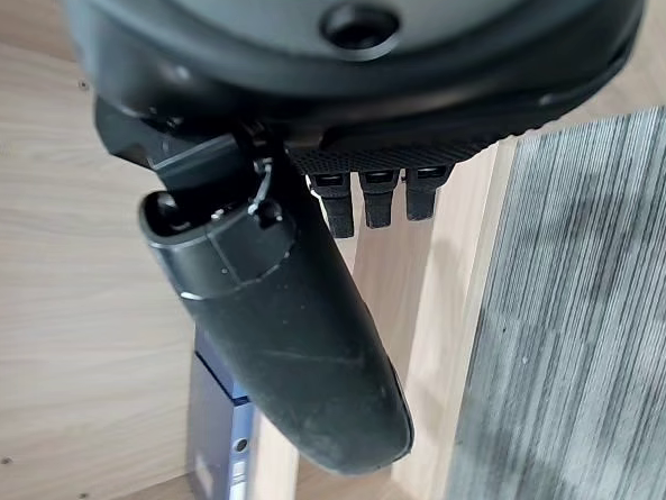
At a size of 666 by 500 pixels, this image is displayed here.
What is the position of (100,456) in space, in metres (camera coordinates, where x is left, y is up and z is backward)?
(0.346, -0.308, -0.497)

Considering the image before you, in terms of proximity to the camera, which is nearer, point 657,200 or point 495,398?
point 657,200

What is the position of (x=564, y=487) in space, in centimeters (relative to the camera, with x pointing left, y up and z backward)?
(-37.3, -38.3, -52.9)

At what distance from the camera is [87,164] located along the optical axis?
0.448m

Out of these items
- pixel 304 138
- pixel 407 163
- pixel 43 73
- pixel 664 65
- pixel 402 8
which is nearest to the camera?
pixel 402 8

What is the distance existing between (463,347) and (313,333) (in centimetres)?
58.9

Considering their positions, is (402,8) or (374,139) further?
(374,139)

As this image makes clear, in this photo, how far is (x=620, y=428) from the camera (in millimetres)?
479

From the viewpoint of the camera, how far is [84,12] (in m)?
0.043

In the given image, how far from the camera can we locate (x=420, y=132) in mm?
62

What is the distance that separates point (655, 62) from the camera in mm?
289

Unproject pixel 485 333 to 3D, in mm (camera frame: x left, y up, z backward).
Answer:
(-291, -159, -639)

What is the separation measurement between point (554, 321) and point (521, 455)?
0.246 metres

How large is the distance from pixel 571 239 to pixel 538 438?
33.9cm

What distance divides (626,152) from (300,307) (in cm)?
61.3

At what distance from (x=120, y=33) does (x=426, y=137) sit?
0.050 m

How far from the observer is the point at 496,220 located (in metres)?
0.561

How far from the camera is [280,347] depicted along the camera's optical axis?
0.067m

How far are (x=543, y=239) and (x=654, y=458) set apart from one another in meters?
0.340

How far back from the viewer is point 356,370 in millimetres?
75

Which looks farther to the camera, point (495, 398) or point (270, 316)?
point (495, 398)

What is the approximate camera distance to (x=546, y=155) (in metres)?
0.564

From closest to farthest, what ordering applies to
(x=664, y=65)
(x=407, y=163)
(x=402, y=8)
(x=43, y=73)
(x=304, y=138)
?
(x=402, y=8) < (x=304, y=138) < (x=407, y=163) < (x=664, y=65) < (x=43, y=73)
